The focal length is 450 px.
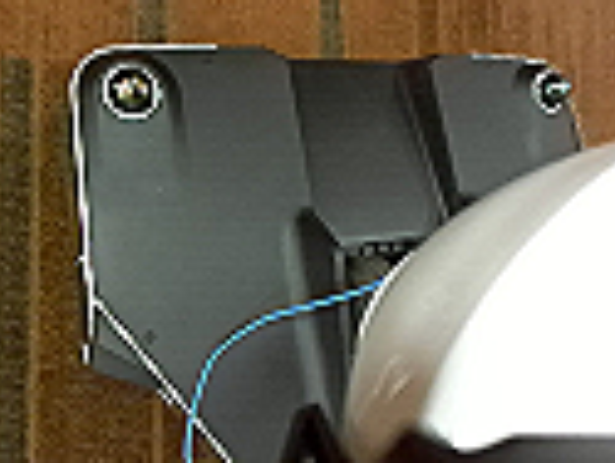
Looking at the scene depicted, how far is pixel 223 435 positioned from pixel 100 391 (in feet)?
1.138

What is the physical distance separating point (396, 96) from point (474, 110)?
0.331ft

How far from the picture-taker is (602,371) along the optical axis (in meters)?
0.111

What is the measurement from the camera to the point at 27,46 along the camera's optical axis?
625 mm

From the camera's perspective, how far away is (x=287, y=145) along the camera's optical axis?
0.473 m

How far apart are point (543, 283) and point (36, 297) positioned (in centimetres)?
68.6

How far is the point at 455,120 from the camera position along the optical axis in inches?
22.69

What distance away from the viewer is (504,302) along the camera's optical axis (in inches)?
4.53

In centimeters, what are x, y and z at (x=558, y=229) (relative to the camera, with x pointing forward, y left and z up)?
(11.7, -6.2, 0.1)

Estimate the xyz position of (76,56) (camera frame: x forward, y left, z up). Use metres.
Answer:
(0.650, 0.353, 0.267)

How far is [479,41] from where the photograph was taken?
0.975 meters

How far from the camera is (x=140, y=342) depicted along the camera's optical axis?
0.391 m

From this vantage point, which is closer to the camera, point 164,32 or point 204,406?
point 204,406

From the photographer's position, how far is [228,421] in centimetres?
40.3

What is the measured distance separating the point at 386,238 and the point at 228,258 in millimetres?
187

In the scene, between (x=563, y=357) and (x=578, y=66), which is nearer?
(x=563, y=357)

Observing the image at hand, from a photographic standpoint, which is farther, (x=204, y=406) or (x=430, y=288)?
(x=204, y=406)

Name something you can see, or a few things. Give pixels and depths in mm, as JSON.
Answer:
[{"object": "white bowl", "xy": [523, 307], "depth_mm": 114}]
